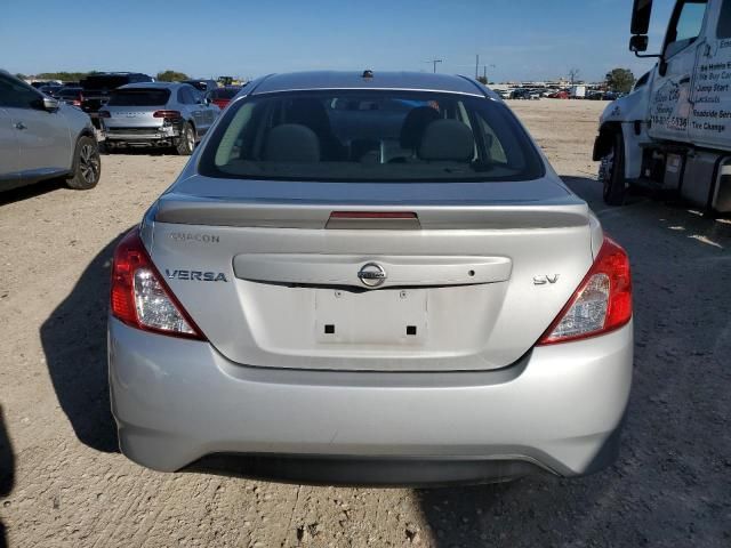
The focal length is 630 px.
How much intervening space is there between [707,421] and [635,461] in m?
0.62

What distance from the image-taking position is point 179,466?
2061 mm

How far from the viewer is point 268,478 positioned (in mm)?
2051

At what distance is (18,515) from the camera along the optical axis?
7.98 feet

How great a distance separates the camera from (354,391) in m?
1.91

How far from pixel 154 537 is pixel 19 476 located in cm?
77

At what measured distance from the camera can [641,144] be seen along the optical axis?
26.2ft

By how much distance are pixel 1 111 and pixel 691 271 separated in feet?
23.9

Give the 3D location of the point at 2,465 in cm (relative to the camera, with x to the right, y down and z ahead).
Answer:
(-158, 83, 275)

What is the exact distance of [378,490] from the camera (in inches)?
104

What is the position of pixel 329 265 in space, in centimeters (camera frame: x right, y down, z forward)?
(-11, -3, 190)

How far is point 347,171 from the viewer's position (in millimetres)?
2463

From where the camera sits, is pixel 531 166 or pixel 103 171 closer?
pixel 531 166

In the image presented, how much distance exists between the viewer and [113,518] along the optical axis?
2.43 m

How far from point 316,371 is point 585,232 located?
948 millimetres

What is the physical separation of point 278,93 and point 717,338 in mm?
3228

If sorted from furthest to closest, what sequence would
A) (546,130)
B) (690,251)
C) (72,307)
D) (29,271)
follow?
(546,130) > (690,251) > (29,271) > (72,307)

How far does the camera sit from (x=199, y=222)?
1945 mm

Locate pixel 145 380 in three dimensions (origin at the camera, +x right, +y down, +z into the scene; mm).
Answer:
(-694, 337, 1998)

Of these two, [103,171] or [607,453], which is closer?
[607,453]

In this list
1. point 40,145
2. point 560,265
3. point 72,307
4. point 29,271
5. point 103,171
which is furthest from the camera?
point 103,171

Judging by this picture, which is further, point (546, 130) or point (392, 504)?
point (546, 130)

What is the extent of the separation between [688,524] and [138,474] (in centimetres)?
222
